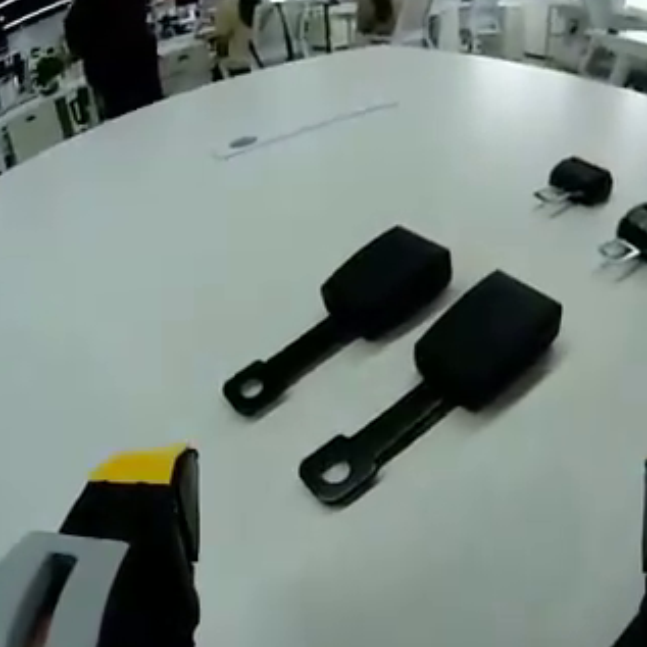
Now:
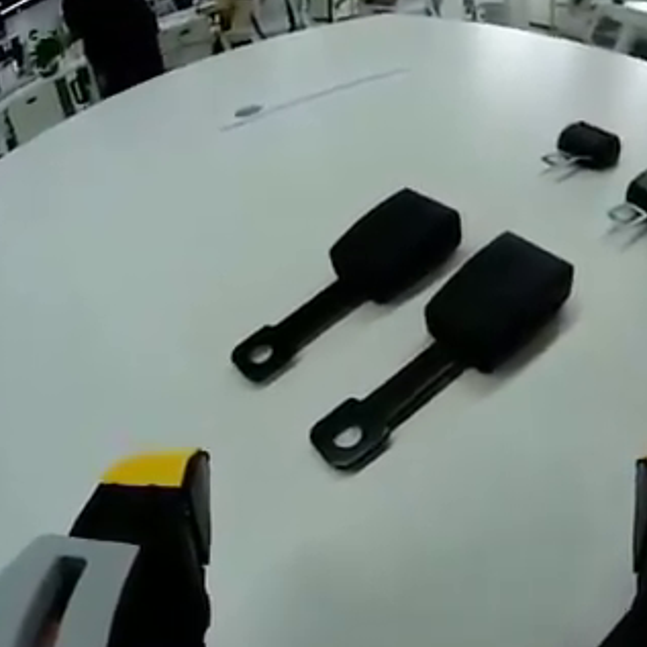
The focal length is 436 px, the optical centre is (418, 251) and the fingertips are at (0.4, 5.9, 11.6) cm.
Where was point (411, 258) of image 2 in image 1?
[401, 296]
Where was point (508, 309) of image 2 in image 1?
[496, 348]
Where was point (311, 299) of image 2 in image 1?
[302, 335]
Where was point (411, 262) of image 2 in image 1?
[401, 300]
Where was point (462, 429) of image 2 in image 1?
[450, 466]
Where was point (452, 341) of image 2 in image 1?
[439, 380]
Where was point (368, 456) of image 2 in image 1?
[356, 491]
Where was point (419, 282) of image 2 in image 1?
[409, 320]
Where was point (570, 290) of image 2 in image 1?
[558, 329]
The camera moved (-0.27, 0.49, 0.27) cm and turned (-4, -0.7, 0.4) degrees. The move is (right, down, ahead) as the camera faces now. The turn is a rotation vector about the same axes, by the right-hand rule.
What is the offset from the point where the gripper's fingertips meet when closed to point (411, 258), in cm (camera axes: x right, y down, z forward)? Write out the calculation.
In image 1: (401, 296)
Lens distortion: small
With the camera's turn undone = (401, 296) rotated by (4, 0.7, -0.4) degrees = (407, 265)
Parallax in y = 265 − 258 = 7 px, too small to triangulate
Depth by eye ≈ 25.6 cm
Right of the camera = (x − centre x) × depth / focal length = (411 − 418) × 25.6 / 436 = -0.4 cm
Down from the camera = (y − centre y) × depth / focal length = (258 − 251) × 25.6 / 436 = 0.4 cm
Offset = (right, down, depth) − fingertips = (-0.4, 0.4, 25.6) − (0.4, 5.9, 11.6) = (-0.8, -5.5, 14.0) cm
Is that point where the fingertips would close? no
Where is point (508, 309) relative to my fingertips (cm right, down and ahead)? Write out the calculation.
In image 1: (496, 348)
Lens distortion: small
With the camera's turn undone = (496, 348) rotated by (4, 0.7, -0.4) degrees = (501, 316)
Parallax in x = 501 − 508 = -7 px, too small to triangulate
Depth by eye ≈ 20.8 cm
Right of the camera = (x − centre x) × depth / focal length = (508 − 418) × 20.8 / 436 = 4.3 cm
Down from the camera = (y − centre y) × depth / focal length = (309 − 251) × 20.8 / 436 = 2.8 cm
Offset = (right, down, depth) − fingertips = (4.3, 2.8, 20.8) − (0.4, 5.9, 11.6) = (3.9, -3.1, 9.2) cm
Is that point where the fingertips would close? no
